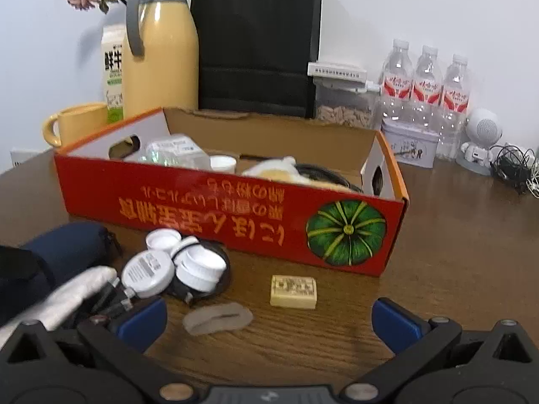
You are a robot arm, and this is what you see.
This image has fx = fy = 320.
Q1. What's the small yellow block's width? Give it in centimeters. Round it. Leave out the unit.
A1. 3

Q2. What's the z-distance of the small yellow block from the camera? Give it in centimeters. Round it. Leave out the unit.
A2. 21

